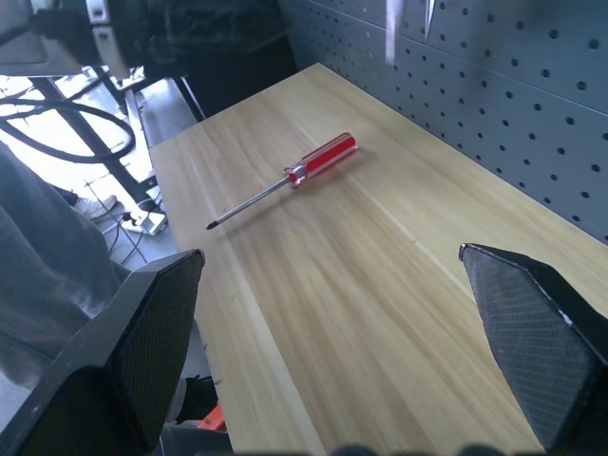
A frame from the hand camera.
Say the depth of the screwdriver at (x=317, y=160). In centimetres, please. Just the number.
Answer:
39.3
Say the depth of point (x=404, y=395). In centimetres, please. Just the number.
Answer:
23.7
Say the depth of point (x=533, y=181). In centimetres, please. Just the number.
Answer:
29.1
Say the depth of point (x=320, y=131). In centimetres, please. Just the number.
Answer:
45.6
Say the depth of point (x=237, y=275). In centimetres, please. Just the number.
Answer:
34.5
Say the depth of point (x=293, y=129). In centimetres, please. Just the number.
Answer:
47.8
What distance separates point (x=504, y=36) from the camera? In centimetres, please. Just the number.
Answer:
24.7
